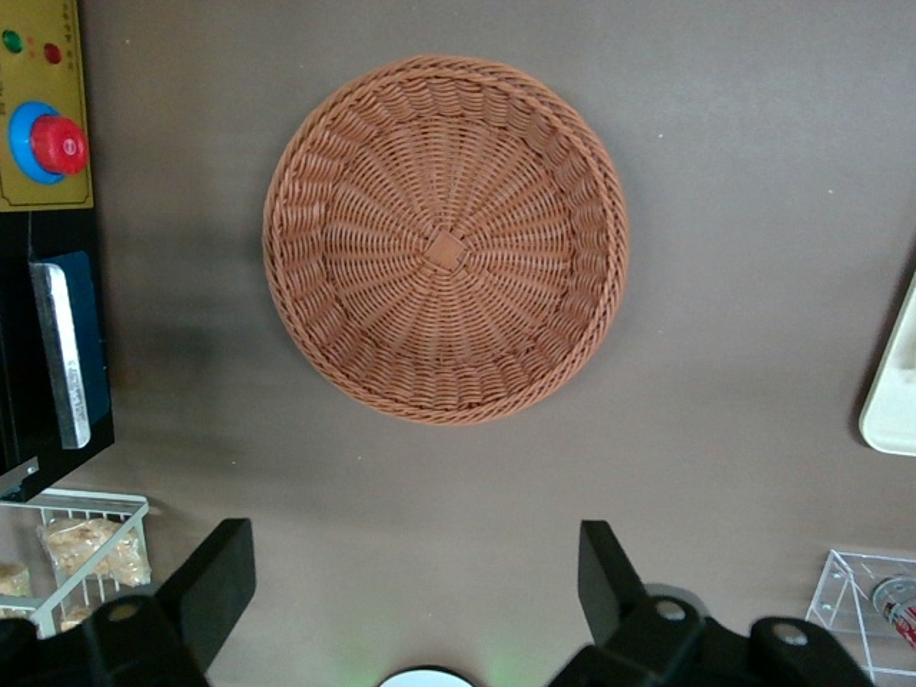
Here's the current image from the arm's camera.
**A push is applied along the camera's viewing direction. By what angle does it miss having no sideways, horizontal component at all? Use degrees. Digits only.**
19

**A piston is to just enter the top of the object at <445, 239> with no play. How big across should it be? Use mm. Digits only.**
274

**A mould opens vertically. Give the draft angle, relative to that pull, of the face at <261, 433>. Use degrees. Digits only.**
90

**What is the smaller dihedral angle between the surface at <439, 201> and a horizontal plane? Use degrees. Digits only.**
1

